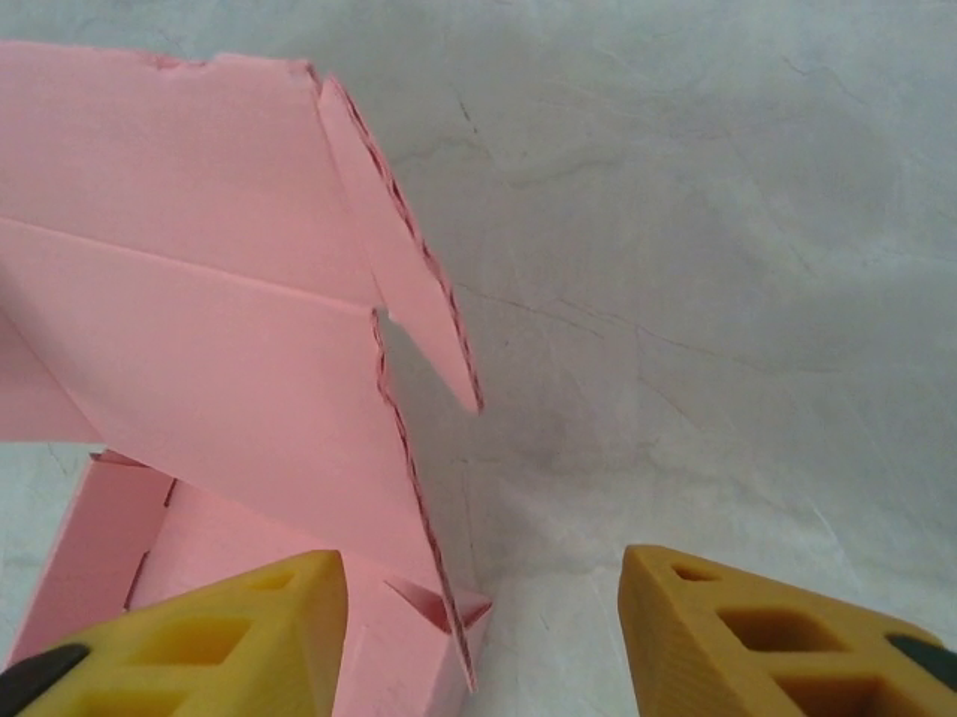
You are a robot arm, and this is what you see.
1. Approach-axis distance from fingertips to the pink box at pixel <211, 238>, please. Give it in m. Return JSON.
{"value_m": 0.031}
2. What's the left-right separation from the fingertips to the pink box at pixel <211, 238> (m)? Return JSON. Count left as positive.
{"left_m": 0.046}
